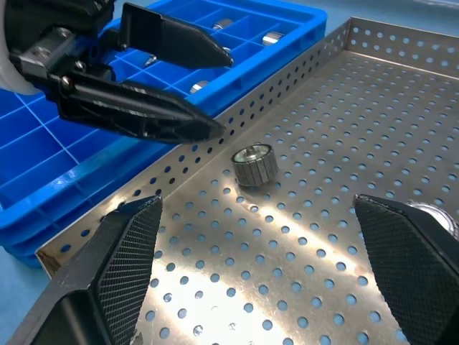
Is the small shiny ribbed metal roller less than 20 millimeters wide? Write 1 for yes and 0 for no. 0
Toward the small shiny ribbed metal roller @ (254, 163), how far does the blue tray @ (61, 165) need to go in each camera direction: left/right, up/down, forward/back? Right 173 millimeters, up 1 millimeter and back 29 millimeters.
